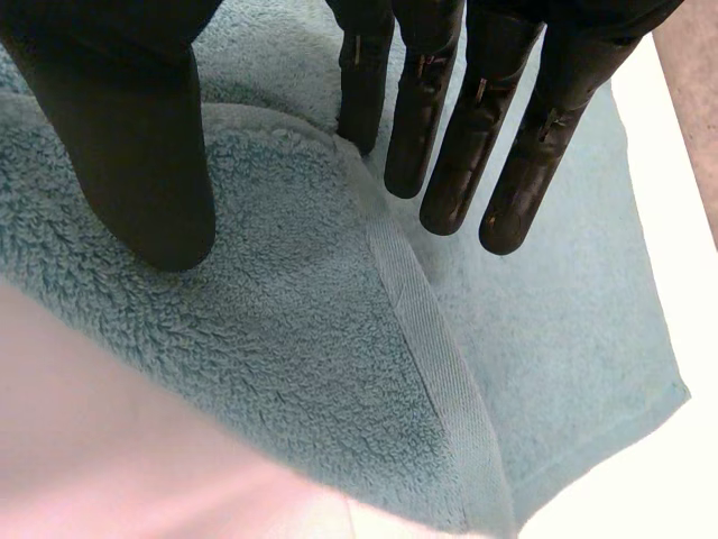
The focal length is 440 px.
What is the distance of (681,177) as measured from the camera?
0.48 m

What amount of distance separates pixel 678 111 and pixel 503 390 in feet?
1.63

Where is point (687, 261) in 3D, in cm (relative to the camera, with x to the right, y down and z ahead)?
(33.2, -0.5, 43.7)

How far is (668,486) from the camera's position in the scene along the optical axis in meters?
0.29

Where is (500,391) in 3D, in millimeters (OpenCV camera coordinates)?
(64, 55, 193)

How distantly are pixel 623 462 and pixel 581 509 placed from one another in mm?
54

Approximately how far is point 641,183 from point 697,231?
119 mm

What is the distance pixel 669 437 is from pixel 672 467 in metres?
0.02

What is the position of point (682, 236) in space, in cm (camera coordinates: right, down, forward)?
(33.3, -3.0, 44.5)

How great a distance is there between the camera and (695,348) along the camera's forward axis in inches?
15.56

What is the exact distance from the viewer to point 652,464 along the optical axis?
27.9 centimetres

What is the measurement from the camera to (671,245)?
424 millimetres

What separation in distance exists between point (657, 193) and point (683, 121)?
142 mm

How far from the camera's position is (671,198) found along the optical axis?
1.475ft

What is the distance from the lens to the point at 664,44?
508mm

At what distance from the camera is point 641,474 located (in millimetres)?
268

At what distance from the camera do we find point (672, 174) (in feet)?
1.52
